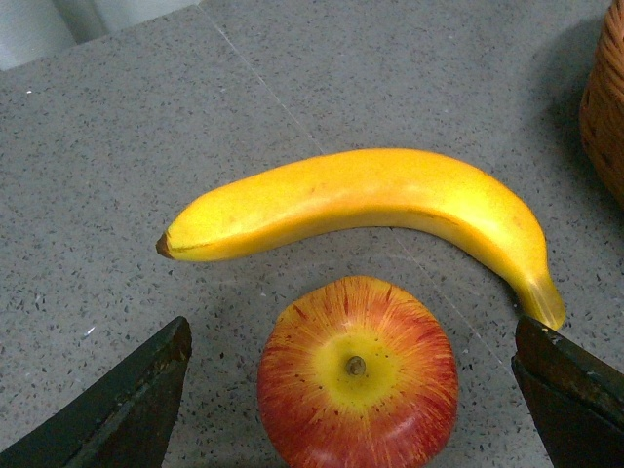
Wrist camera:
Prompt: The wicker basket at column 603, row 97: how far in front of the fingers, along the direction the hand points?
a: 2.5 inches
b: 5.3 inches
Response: b

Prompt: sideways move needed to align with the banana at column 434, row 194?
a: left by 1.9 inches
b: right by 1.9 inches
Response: b

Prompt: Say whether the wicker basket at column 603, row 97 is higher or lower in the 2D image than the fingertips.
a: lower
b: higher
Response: b

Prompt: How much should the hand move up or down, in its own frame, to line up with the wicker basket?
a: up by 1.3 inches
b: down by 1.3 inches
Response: a

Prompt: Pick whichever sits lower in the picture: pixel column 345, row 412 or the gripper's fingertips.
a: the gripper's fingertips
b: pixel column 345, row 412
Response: b

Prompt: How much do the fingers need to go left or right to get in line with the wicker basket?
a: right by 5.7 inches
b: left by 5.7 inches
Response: a

